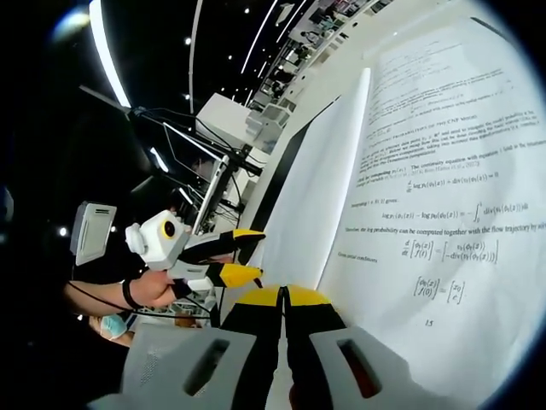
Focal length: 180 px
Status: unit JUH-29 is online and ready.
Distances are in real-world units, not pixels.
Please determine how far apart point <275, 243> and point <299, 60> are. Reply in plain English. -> 5.593 metres or so.
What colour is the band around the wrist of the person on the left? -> The band around the person's wrist is black.
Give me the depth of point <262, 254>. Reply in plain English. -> Looks like 0.242 metres.
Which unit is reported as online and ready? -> The unit reported as online and ready is JUH-29.
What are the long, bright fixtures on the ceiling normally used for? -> They are normally used to light an indoor space.
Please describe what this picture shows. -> A wide-angle view from a gripper with yellow-tipped fingers shows printed sheets bearing equations on a pale surface, while a person's hand and another device with yellow-tipped fingers appear on the left of a dark-ceilinged indoor space.
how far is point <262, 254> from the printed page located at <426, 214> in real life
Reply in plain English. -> Looks like 0.211 metres.
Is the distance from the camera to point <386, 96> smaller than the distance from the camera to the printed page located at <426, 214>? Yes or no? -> No.
